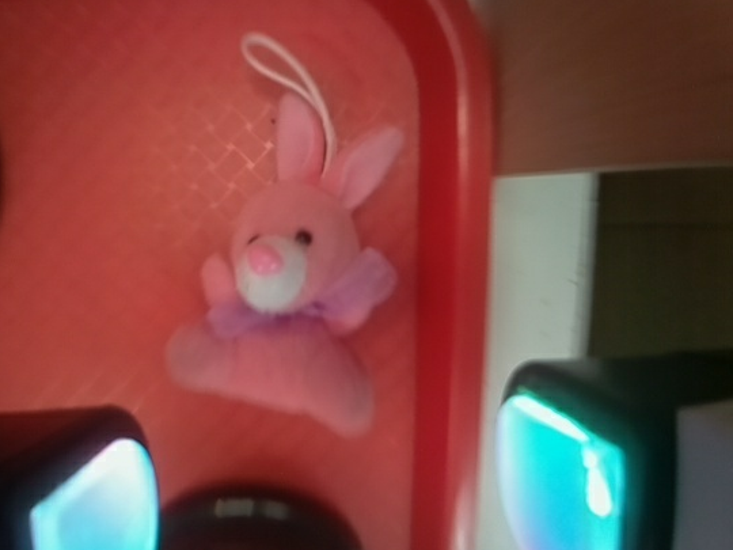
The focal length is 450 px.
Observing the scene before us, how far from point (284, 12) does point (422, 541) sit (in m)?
0.168

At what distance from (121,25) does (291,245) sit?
0.276 ft

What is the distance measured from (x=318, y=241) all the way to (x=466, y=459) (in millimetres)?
76

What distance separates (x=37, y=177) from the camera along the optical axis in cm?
11.8

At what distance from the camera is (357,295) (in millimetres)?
110

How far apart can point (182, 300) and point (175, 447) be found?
47mm

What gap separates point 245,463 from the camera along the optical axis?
138 millimetres

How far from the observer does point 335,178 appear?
117 millimetres

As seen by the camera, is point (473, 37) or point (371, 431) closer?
point (473, 37)

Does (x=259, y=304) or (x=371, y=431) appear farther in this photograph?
(x=371, y=431)

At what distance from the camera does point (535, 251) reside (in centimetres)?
14.3

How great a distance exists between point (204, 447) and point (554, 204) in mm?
133

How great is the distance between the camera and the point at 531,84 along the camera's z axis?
105mm

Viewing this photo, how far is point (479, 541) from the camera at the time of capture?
0.154 meters

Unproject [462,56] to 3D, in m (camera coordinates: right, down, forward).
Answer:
(0.025, -0.056, 0.115)

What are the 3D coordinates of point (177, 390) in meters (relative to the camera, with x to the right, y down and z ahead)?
(-0.058, 0.036, 0.132)

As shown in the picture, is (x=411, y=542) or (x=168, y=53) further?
(x=411, y=542)

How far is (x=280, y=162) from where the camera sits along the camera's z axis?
0.387 ft

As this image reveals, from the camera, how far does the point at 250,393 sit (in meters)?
0.110

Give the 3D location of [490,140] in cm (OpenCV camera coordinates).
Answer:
(3.2, -3.4, 11.7)

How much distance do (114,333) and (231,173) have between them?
60 mm
